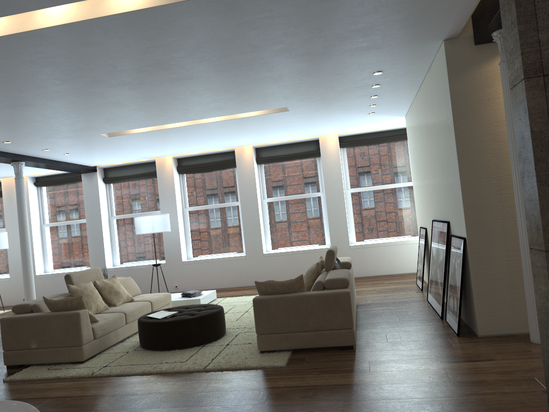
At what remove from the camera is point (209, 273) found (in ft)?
34.1

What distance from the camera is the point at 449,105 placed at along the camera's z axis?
4.87m

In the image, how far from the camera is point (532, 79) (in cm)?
276

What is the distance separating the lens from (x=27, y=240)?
337 inches

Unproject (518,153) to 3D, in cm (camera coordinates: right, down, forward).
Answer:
(154, -33, 299)

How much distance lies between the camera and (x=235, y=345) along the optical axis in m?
5.32

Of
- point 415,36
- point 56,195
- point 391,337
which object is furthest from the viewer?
point 56,195

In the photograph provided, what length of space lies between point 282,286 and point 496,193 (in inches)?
91.7

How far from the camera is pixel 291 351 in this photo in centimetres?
492

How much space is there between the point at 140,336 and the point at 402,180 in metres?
6.53

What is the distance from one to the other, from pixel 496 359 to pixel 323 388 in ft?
4.96

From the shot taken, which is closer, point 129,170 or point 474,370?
point 474,370

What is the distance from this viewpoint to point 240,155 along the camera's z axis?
10308 mm

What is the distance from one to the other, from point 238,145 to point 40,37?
248 inches

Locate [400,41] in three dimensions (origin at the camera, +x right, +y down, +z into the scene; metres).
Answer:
(1.24, -1.63, 4.71)

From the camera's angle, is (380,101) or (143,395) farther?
(380,101)

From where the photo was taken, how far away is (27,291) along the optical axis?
8490 mm

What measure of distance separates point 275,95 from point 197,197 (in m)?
5.10

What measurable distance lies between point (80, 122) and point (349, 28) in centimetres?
411

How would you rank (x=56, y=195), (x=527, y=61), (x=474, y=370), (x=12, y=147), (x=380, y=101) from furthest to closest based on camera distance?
(x=56, y=195) → (x=12, y=147) → (x=380, y=101) → (x=474, y=370) → (x=527, y=61)

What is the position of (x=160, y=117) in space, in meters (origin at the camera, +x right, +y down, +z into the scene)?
(-1.64, -1.26, 6.81)

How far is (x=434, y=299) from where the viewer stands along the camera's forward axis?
614 cm

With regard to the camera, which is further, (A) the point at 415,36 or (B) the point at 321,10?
(A) the point at 415,36
